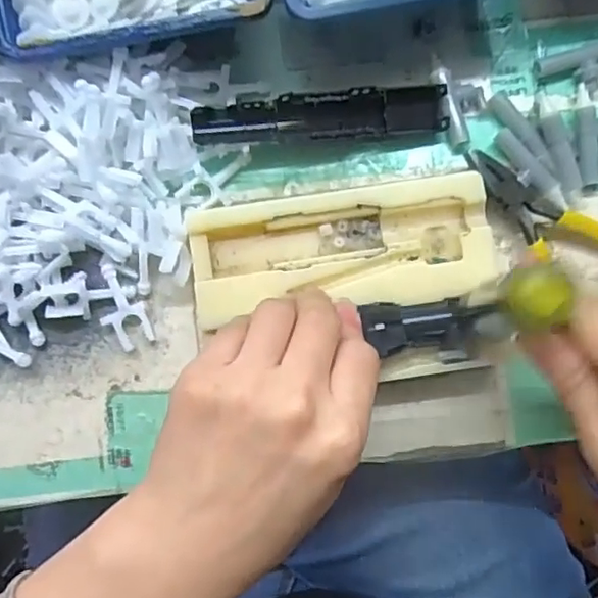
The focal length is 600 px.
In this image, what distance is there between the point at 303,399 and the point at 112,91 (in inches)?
6.59

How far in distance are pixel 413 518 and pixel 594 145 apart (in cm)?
21.3

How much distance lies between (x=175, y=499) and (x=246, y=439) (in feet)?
0.105

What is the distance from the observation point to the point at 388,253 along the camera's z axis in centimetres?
27.4

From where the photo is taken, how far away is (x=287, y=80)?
11.86 inches

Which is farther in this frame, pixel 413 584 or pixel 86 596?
pixel 413 584

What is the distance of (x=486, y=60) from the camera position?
11.94 inches

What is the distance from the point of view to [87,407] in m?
0.285

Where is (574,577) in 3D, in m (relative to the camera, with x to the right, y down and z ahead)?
(0.166, 0.168, 0.361)

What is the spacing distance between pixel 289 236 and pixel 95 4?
0.436 feet

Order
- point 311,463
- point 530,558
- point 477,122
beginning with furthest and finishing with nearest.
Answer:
1. point 530,558
2. point 477,122
3. point 311,463

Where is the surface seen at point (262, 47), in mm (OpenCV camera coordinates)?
(-18, -128, 304)

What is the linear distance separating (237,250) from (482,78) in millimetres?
151

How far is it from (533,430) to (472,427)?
2.8cm

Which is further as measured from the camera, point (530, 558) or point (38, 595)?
point (530, 558)

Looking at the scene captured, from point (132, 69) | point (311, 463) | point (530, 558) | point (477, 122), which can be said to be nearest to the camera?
point (311, 463)

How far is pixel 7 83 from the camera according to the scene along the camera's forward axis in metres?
0.271

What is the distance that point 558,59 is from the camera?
297 mm

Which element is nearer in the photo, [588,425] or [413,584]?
[588,425]

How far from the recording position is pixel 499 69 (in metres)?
0.303

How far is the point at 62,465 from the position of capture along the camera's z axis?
0.926ft

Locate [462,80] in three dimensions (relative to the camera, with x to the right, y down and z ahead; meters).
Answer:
(0.082, -0.109, 0.298)

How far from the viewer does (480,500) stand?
329 millimetres
